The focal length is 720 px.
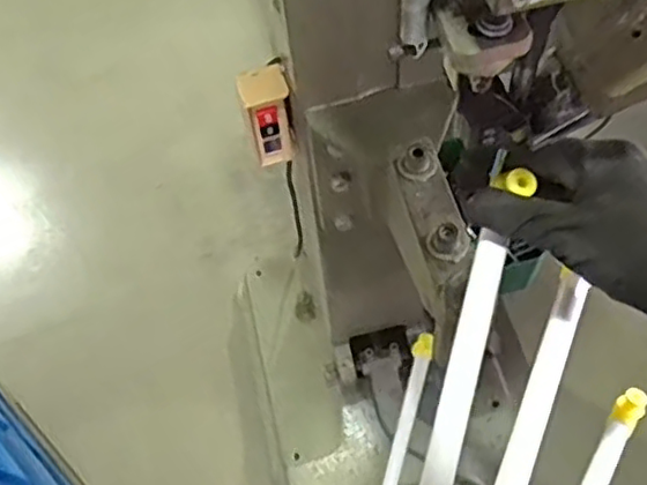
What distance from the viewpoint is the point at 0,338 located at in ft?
5.574

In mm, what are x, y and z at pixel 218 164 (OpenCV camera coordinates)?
(-252, -188, 1740)

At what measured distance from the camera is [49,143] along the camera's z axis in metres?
1.947

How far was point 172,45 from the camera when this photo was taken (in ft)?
6.457

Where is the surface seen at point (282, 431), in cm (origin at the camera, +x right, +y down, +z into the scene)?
(-7.7, 35.6, 135.9)

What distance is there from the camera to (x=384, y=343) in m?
1.282

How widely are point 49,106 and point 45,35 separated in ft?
0.737

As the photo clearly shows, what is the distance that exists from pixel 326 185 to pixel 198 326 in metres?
0.908

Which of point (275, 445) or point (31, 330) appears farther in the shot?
point (31, 330)

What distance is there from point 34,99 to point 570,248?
1957 mm

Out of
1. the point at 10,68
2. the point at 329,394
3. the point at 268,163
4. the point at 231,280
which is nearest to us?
the point at 268,163

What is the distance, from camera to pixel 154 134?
1.820 m

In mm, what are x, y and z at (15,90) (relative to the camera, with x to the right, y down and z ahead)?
(-870, -429, 2041)

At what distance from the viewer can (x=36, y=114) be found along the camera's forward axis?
6.598 ft

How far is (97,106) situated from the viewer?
197.3cm

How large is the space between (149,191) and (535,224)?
149.9 centimetres

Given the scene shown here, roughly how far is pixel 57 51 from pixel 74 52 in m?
0.051

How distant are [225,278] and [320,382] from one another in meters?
0.426

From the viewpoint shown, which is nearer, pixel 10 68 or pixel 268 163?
pixel 268 163

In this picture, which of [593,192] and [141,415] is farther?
[141,415]

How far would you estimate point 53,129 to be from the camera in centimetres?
197.1

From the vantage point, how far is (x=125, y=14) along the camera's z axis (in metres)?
2.057

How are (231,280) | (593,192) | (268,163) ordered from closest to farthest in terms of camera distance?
(593,192), (268,163), (231,280)
